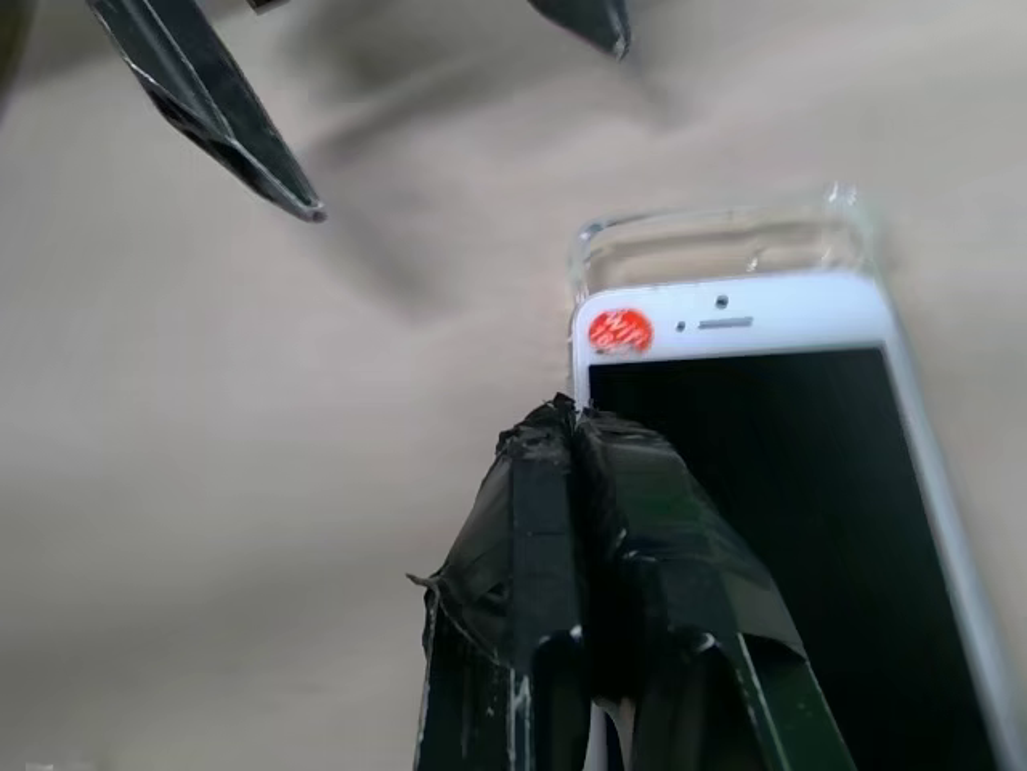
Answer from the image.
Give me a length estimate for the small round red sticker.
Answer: 0.013 meters.
